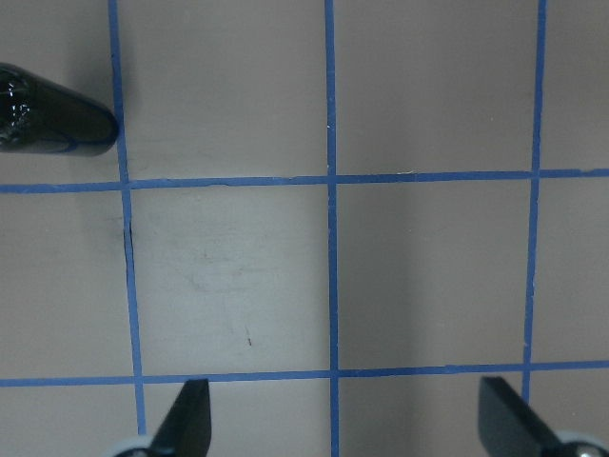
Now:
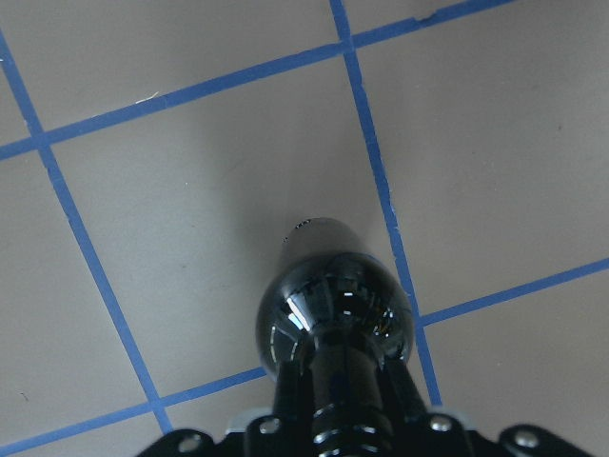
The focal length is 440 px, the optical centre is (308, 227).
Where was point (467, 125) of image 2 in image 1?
[595, 242]
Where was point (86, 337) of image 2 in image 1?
[307, 312]
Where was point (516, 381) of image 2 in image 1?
[583, 430]
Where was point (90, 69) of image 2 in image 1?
[379, 146]
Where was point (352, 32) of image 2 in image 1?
[540, 168]
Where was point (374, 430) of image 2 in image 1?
moved
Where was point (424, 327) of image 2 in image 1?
[531, 371]
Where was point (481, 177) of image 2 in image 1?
[596, 278]
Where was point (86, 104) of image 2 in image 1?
[368, 166]
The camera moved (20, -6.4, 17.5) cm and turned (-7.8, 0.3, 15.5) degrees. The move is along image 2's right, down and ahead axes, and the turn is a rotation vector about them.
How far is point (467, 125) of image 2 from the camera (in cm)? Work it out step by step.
In image 1: (595, 242)
Lens distortion: small
Without the rotation = (595, 242) rotated by (7.8, -0.3, -15.5) degrees = (582, 104)
Shift in x = 582 - 467 = 115 px
Pixels from centre = 582 - 308 = 274 px
Depth = (focal length * move right - pixels from centre * move ahead) / shift = (440 * 20 - 274 * 17.5) / 115 = (8800 - 4795) / 115 = 4005 / 115 = 34.8 cm
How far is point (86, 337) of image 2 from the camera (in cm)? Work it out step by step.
In image 1: (307, 312)
Lens distortion: small
Without the rotation = (307, 312) rotated by (7.8, -0.3, -15.5) degrees = (319, 249)
Shift in x = 319 - 86 = 233 px
Pixels from centre = 319 - 308 = 11 px
Depth = (focal length * move right - pixels from centre * move ahead) / shift = (440 * 20 - 11 * 17.5) / 233 = (8800 - 192.5) / 233 = 8607.5 / 233 = 36.9 cm
